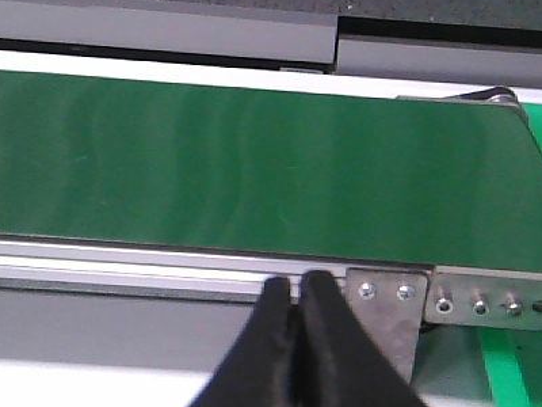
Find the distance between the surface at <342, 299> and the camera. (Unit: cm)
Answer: around 10.1 cm
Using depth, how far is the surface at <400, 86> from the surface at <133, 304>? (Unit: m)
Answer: around 0.331 m
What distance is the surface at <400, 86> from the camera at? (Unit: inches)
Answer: around 22.6 in
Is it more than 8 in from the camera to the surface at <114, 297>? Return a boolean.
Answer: true
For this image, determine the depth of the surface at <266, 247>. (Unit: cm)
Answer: around 27.9 cm
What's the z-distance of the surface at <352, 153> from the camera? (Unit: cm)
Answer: around 34.2 cm
